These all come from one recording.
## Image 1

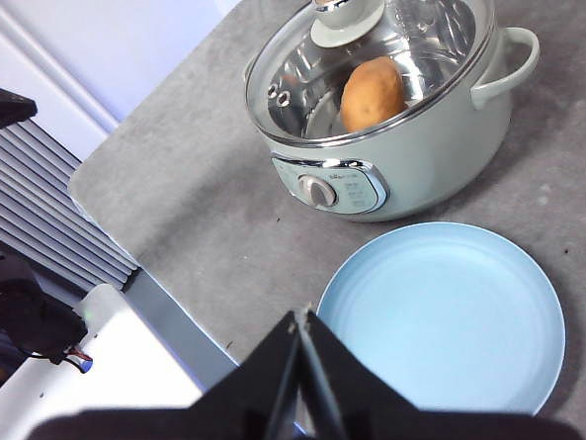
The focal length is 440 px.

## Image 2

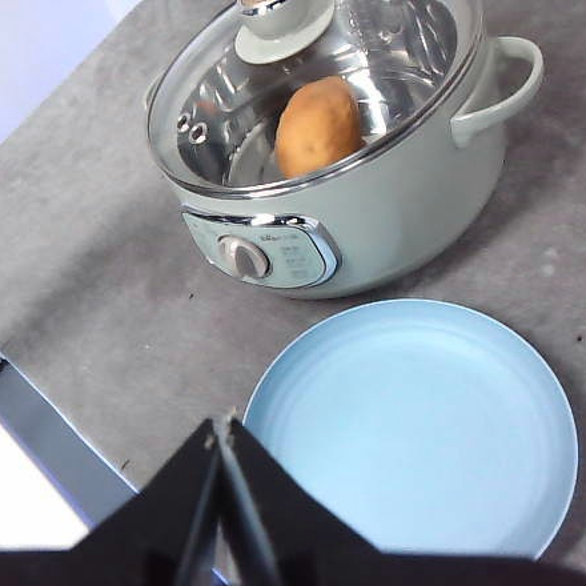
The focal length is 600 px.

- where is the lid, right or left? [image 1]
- right
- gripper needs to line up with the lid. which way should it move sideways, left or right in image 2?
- right
